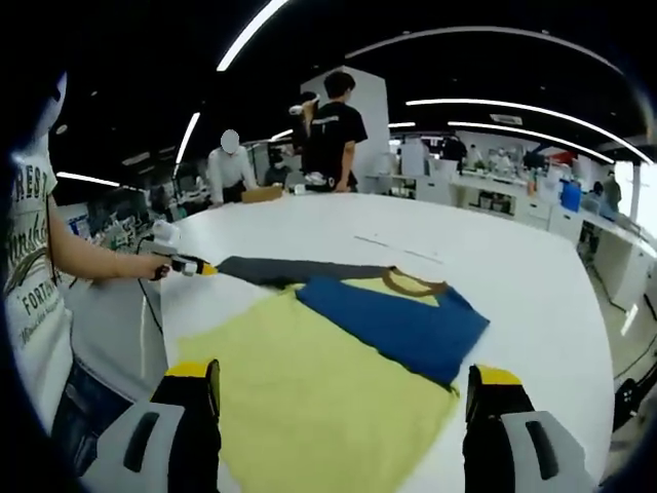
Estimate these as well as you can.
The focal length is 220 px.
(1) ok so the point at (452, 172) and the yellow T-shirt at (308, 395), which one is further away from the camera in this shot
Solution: point at (452, 172)
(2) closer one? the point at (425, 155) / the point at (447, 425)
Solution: point at (447, 425)
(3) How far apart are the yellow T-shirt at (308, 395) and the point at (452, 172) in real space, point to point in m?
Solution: 2.626
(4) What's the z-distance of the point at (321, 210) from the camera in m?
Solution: 1.031
